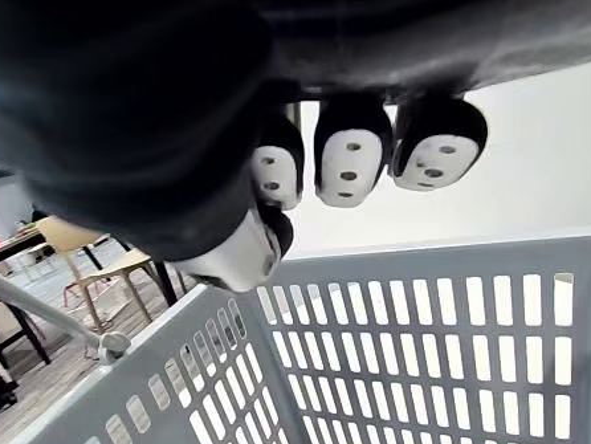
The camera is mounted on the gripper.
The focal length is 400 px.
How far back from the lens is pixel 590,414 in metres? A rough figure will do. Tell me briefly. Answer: 0.24 m, roughly.
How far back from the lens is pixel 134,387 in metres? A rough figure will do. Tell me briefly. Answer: 0.22 m, roughly.
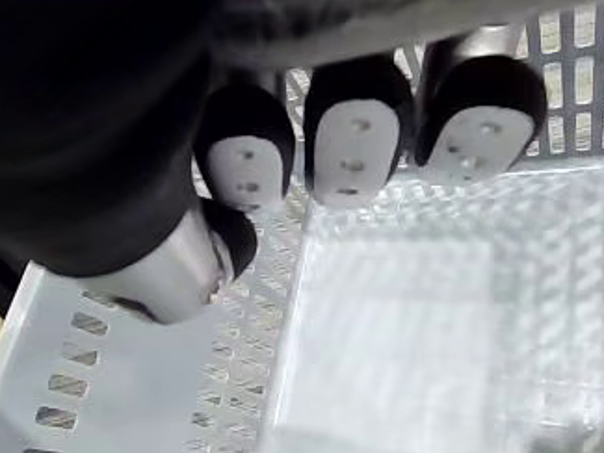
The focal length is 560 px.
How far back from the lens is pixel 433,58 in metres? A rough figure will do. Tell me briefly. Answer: 0.10 m, roughly.
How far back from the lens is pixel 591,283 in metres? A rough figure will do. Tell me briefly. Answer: 0.32 m, roughly.
